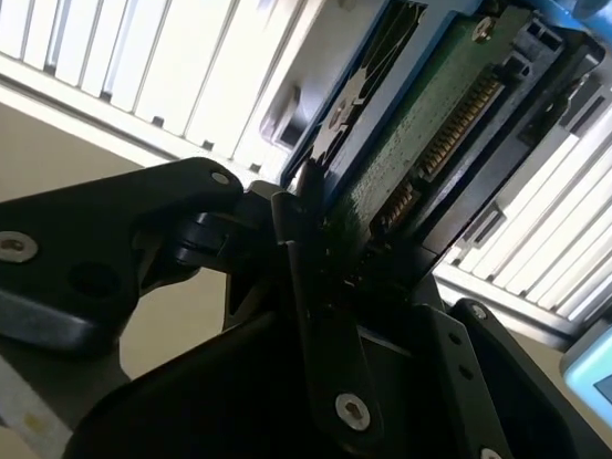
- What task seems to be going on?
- A gripper seems to be handling a computer drive near a white slotted rack.
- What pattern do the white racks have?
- They have rows of parallel bars with narrow gaps between them.
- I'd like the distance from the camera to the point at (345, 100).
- 17.2 cm.
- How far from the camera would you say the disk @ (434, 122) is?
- 10.2 cm.
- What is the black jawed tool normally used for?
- Gripping and holding objects
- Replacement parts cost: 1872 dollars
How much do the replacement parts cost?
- 1872 dollars
